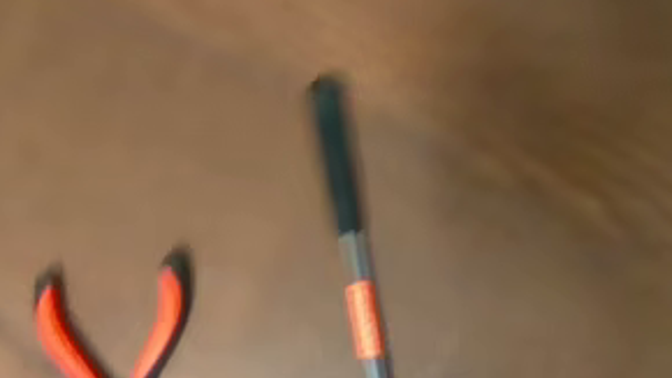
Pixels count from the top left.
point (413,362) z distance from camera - 14.2 inches
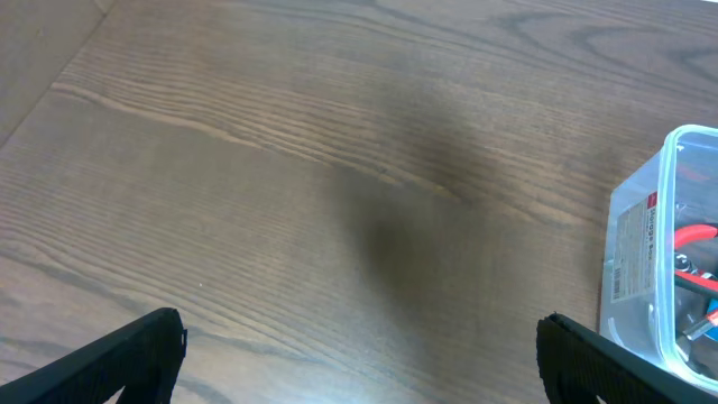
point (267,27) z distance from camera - 18.5 inches
